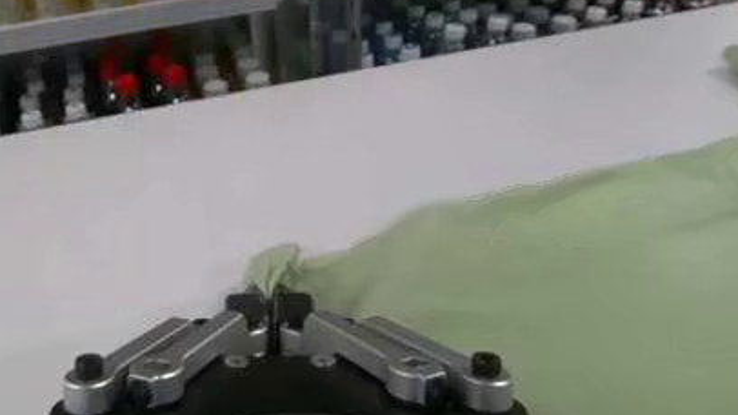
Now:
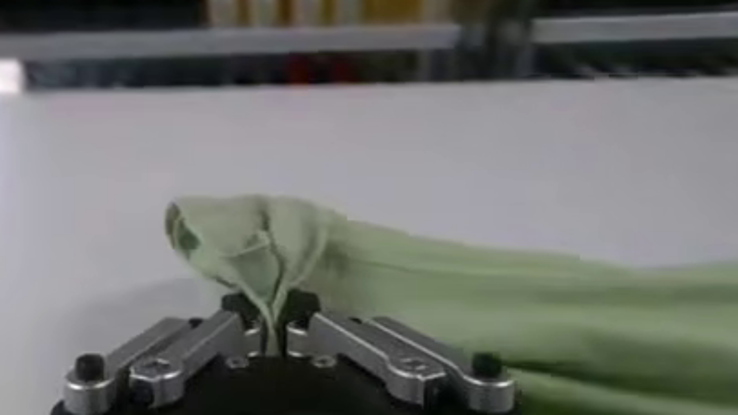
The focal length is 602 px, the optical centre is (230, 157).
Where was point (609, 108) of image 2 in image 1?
[473, 96]
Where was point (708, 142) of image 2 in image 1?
[605, 137]
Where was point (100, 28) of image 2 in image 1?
out of view
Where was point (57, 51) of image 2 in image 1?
out of view
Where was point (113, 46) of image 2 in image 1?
out of view
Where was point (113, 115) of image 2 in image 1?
out of view
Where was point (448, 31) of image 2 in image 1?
out of view
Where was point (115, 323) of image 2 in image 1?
out of view
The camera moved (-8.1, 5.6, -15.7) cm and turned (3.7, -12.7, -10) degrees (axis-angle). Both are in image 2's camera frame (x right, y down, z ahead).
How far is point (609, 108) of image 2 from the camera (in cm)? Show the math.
Match in image 1: (473, 96)
Lens distortion: small
With the camera's turn undone = (473, 96) rotated by (-3.7, 12.7, 10) degrees = (650, 191)
Disparity in y = 191 - 108 = 83 px
Pixels from centre = 191 - 157 = 34 px
Depth = (focal length · move down - pixels from centre · move ahead) / disparity = (602 · 5.6 - 34 · (-15.7)) / 83 = (3371.2 - (-533.8)) / 83 = 3905 / 83 = 47.0 cm
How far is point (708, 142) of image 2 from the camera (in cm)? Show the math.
Match in image 1: (605, 137)
Lens distortion: small
With the camera's turn undone = (605, 137) rotated by (-3.7, 12.7, 10) degrees = (819, 267)
Disparity in y = 267 - 142 = 125 px
Pixels from centre = 267 - 157 = 110 px
Depth = (focal length · move down - pixels from centre · move ahead) / disparity = (602 · 5.6 - 110 · (-15.7)) / 125 = (3371.2 - (-1727)) / 125 = 5098.2 / 125 = 40.8 cm
